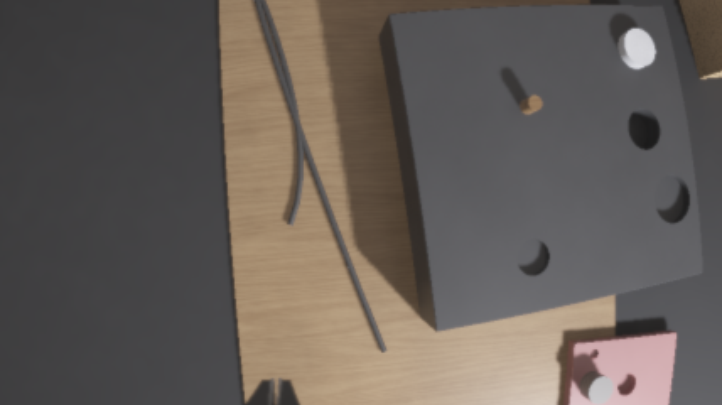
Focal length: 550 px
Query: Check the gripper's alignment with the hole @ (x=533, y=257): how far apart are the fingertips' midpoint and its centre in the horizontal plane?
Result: about 0.141 m
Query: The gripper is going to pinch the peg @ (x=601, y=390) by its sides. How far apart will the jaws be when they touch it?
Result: about 0.020 m
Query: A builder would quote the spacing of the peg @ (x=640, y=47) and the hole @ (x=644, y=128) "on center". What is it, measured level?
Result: about 0.051 m
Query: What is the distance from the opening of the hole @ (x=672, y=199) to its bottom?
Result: about 0.007 m
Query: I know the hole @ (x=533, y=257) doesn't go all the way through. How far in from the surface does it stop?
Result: about 0.005 m
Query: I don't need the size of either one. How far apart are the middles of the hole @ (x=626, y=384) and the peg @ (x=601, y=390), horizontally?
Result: about 0.032 m
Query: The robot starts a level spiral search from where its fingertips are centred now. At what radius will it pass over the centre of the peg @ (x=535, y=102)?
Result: about 0.173 m
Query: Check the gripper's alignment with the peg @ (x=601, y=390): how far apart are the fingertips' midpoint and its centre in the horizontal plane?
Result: about 0.217 m
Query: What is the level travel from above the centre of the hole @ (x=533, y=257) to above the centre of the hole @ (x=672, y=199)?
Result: about 0.108 m
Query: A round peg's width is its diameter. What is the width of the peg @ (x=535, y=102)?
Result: about 0.009 m
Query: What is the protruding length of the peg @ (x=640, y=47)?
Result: about 0.008 m
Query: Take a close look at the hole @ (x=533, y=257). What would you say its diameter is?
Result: about 0.021 m
